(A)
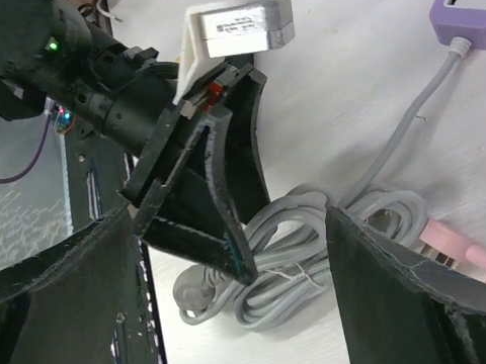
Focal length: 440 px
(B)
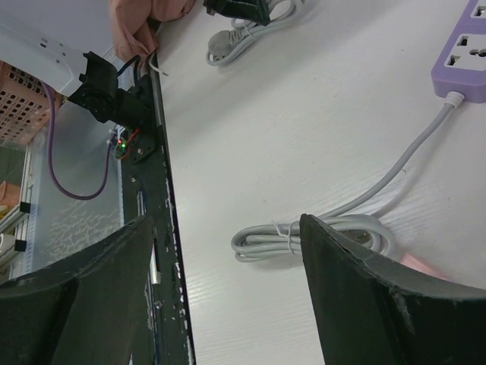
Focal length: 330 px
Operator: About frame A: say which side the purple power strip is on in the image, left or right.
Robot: right
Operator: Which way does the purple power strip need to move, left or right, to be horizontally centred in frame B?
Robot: left
